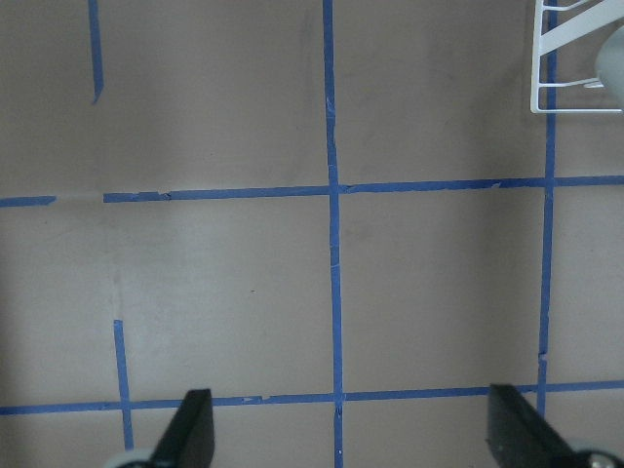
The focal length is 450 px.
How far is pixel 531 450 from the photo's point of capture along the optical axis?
0.379 ft

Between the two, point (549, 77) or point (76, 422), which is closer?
point (549, 77)

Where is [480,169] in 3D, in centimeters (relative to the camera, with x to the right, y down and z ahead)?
(18.1, -7.1, 49.5)

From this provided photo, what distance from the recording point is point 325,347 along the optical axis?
519mm

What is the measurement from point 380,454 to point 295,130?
15.34 inches

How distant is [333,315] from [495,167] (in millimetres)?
242

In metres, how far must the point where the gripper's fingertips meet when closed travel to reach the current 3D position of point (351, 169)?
0.358

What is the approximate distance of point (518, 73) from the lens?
19.01 inches

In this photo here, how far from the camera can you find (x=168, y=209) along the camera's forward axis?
496 millimetres

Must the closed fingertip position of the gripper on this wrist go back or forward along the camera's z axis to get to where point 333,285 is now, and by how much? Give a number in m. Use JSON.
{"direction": "forward", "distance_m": 0.350}

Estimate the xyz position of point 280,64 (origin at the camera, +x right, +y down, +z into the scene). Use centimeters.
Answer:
(-3.5, -17.9, 47.8)

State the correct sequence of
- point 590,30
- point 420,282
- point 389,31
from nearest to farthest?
point 590,30
point 389,31
point 420,282

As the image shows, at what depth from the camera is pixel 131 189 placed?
49.3 cm

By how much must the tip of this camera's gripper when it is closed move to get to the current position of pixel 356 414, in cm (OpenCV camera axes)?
(3.8, 15.4, 37.0)

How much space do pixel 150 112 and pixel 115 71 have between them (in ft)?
0.180

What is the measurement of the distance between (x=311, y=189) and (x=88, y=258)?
10.18 inches

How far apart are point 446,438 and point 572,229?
28.2cm

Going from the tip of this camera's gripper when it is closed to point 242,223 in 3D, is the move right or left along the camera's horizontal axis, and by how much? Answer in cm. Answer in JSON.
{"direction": "left", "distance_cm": 9.1}

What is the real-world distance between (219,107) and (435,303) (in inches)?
12.64

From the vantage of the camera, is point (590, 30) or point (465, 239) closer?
point (590, 30)

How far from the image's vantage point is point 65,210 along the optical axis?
0.494m

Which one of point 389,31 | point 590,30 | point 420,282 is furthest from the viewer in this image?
point 420,282

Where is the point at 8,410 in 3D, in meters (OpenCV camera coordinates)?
(-0.355, 0.206, 0.523)

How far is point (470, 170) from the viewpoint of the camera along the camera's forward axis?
0.495 metres

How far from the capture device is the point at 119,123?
0.483 metres

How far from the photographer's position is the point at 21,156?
1.595ft

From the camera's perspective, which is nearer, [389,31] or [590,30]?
[590,30]
